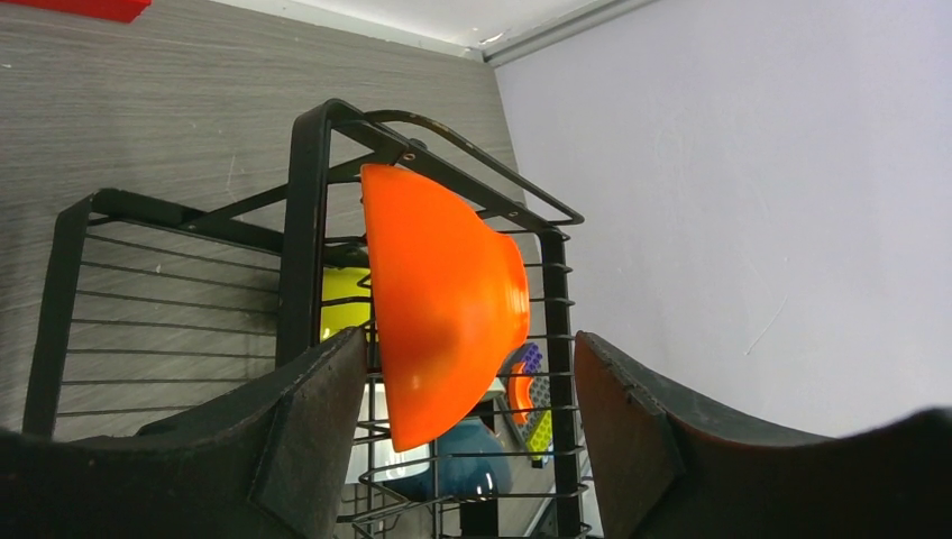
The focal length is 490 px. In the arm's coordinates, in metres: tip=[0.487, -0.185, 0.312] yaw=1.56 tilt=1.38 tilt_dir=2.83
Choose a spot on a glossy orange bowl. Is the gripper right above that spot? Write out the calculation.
Glossy orange bowl: pixel (447, 270)
Spot straight below the gripper: (451, 333)
Gap right in the image ≈ -0.004 m
Gap up in the image ≈ 0.020 m
Image right, in the arm's axes = (cos(yaw), sin(yaw)) = (cos(1.56), sin(1.56)) = (0.011, 1.000)
Image up, in the arm's axes = (-sin(yaw), cos(yaw)) = (-1.000, 0.011)
Move = gap right * image right + gap up * image up = -0.004 * (0.011, 1.000) + 0.020 * (-1.000, 0.011) = (-0.020, -0.004) m
Goal = tip + move = (0.487, -0.185) + (-0.020, -0.004) = (0.467, -0.189) m
Length of the move = sqrt((-0.020)^2 + (-0.004)^2) = 0.02040 m
Lined up (within 0.02 m)? 0.02040 >= 0.02, so no
